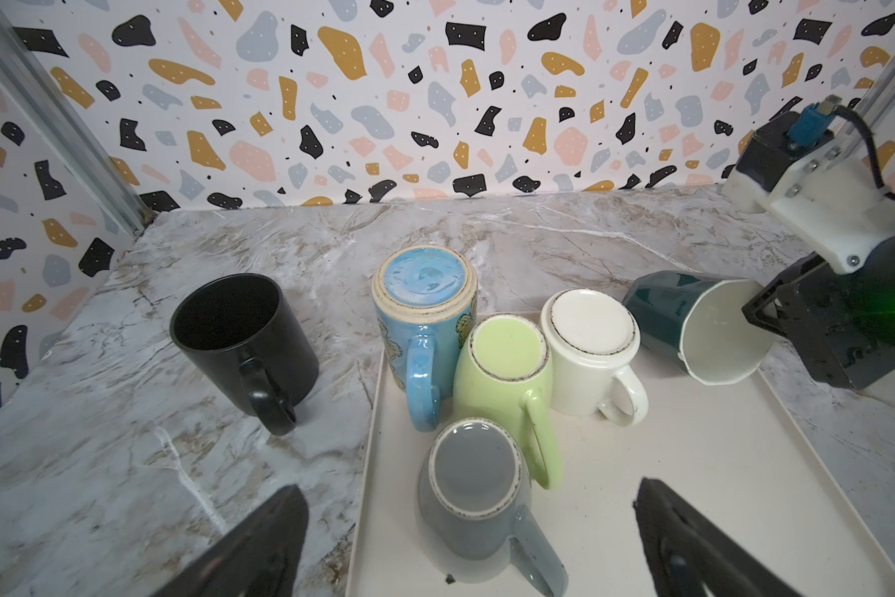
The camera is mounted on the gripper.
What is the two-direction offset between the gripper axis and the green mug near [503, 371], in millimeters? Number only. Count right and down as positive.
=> (20, 46)
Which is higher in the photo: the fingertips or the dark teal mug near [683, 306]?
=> the dark teal mug near [683, 306]
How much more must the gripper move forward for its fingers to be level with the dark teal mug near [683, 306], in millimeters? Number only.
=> 191
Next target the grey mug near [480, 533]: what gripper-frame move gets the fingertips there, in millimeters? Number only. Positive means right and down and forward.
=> (4, 91, 47)
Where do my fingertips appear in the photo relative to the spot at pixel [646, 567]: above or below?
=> above
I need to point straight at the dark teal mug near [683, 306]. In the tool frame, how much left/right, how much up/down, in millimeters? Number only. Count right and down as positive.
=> (177, 37)
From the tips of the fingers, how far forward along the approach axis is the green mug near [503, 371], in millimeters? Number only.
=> 119
